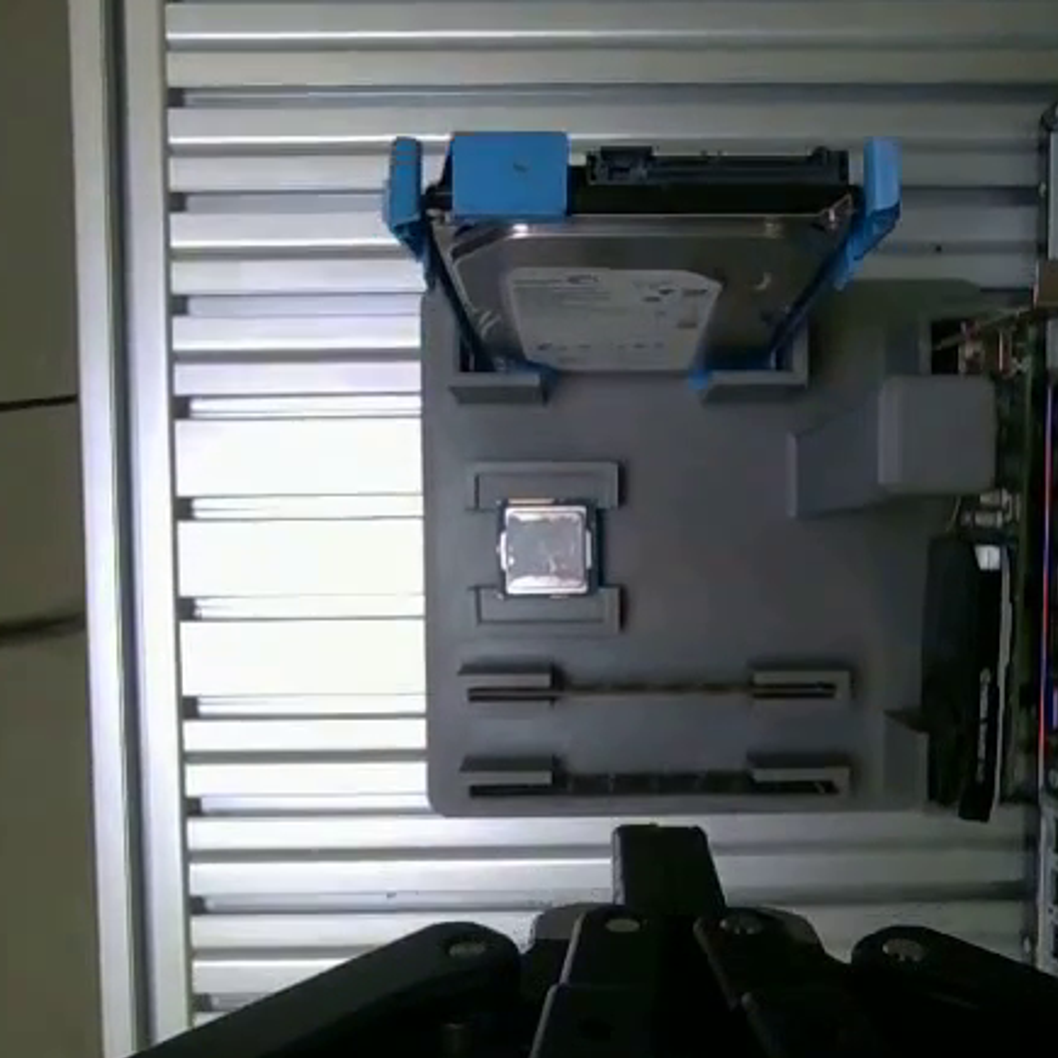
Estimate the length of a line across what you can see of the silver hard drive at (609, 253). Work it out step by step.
Actual span ≈ 11.2 cm
Edge pixels: (410, 249), (860, 259)
Span in pixels = sqrt((860 - 410)^2 + (259 - 249)^2) = 450 px
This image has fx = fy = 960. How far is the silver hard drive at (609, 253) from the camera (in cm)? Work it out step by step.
Distance = focal length * actual span / span in pixels = 960 * 11.2 / 450 = 23.9 cm
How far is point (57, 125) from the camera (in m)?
1.126
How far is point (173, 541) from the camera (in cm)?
37.5
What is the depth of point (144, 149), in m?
0.368
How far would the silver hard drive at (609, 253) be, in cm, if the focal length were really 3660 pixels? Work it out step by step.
Distance = focal length * actual span / span in pixels = 3660 * 11.2 / 450 = 91.1 cm
